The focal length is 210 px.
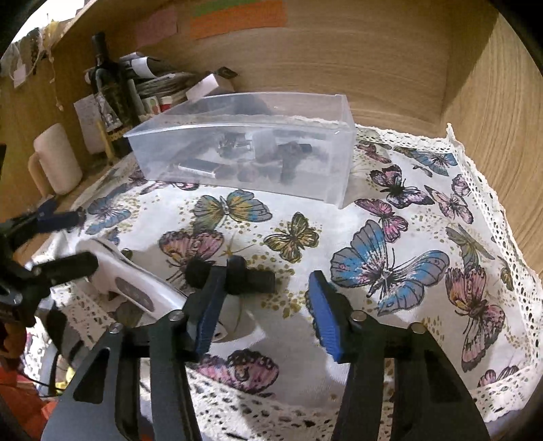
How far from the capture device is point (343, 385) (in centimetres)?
8.5

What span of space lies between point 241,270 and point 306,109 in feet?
0.90

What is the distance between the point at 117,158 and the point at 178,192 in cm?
28.1

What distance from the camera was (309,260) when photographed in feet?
0.49

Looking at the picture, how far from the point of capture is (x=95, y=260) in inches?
4.24

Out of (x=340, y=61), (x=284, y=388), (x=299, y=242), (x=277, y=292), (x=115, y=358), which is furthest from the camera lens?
(x=340, y=61)

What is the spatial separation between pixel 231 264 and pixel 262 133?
10.7 centimetres

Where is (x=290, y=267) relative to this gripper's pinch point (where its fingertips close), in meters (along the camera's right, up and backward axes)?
(0.016, 0.007, -0.019)

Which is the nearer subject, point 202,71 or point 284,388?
point 284,388

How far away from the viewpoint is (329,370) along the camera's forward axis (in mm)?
93

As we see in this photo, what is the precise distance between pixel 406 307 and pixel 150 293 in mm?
151

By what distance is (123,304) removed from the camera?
0.421 ft

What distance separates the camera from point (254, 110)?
31.0cm

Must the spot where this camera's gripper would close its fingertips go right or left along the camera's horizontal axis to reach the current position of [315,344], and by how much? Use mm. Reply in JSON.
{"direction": "right", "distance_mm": 28}

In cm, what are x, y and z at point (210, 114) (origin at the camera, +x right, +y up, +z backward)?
(-9.8, 19.7, -32.5)

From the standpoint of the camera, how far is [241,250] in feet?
0.53

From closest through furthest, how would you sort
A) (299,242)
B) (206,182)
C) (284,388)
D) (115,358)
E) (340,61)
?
(115,358) → (284,388) → (299,242) → (206,182) → (340,61)

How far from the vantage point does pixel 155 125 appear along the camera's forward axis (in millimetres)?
244

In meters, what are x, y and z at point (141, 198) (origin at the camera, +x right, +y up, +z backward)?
(-0.152, 0.033, -0.223)

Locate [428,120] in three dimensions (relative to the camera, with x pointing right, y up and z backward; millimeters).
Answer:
(326, 210, -286)

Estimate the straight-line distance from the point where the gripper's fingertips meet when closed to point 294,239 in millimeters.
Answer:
49

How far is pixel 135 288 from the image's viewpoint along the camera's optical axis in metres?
0.11

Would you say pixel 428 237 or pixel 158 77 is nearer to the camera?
pixel 428 237

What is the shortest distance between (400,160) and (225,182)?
239mm

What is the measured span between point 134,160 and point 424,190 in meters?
0.44

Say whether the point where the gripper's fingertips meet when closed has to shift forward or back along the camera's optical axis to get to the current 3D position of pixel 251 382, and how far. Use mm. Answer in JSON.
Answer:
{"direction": "back", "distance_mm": 36}
